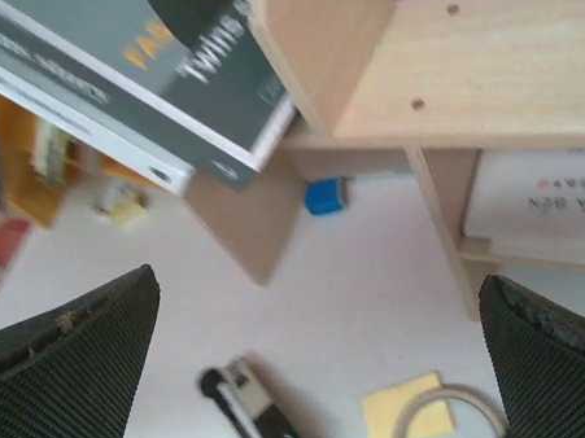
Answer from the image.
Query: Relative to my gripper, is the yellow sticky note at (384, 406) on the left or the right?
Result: right
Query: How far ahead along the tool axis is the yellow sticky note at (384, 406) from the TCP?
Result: 0.090 metres
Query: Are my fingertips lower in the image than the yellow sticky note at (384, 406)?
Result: no
